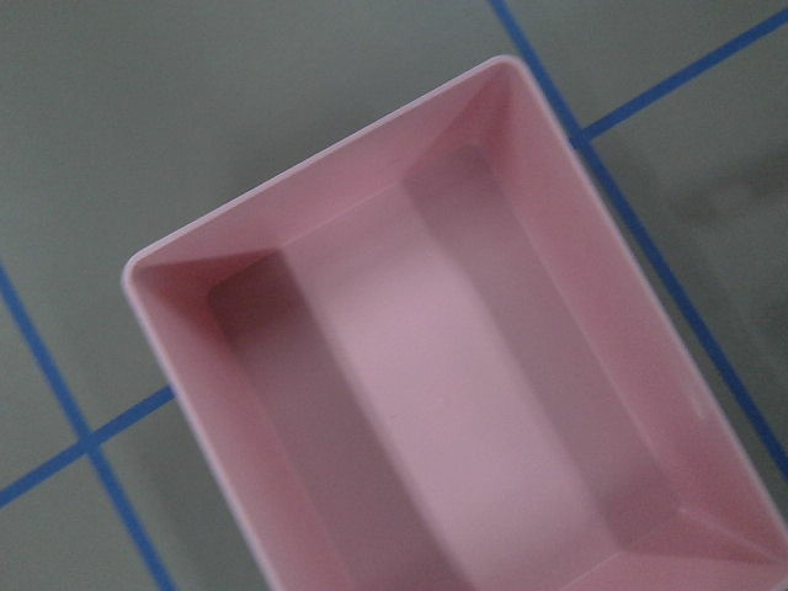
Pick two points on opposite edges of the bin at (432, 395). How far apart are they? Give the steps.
Physical span ≈ 26.1 cm
Edges: (246, 538), (662, 310)
Apparent span = √((662 - 246)² + (538 - 310)²) = 474 px
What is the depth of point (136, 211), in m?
0.413
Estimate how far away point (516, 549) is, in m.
0.397
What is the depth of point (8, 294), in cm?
40.6
